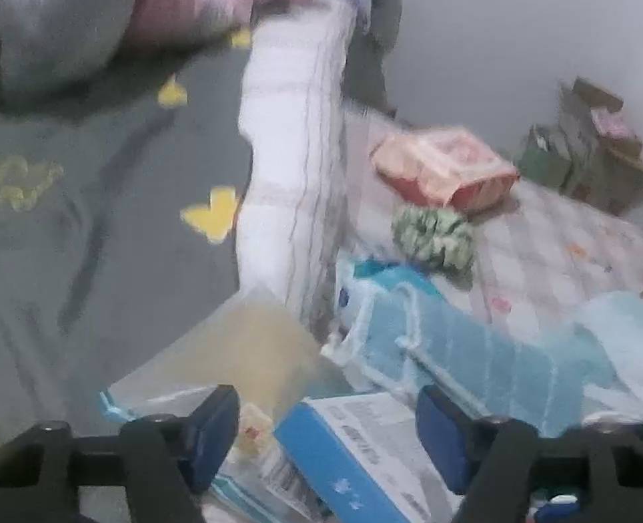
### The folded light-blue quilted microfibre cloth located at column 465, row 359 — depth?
The camera is separated from the folded light-blue quilted microfibre cloth located at column 465, row 359 by 258 mm.

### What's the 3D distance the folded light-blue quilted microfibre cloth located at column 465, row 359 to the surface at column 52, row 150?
As the crow flies, the folded light-blue quilted microfibre cloth located at column 465, row 359 to the surface at column 52, row 150 is 357 mm.

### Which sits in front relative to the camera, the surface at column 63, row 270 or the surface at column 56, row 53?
Comparing how far the surface at column 63, row 270 and the surface at column 56, row 53 are from the camera, the nearer is the surface at column 63, row 270.

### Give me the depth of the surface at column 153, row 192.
The range from the camera to the surface at column 153, row 192 is 347 mm.

